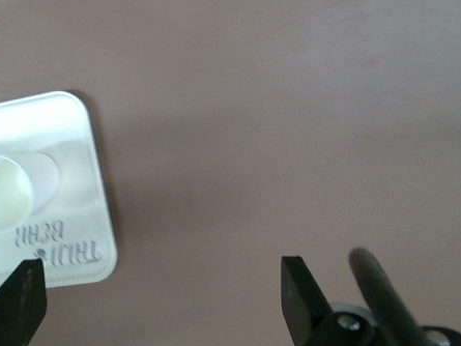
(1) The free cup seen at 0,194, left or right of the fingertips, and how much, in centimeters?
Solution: left 19.1 centimeters
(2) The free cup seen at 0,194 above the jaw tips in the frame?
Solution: yes
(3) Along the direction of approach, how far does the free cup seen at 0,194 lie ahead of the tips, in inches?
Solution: 10.5 inches
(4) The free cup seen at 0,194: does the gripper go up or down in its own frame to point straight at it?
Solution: down
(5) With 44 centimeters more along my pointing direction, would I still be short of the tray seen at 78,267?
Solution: no
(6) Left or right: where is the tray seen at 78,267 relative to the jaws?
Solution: left
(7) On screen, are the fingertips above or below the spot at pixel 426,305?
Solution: above
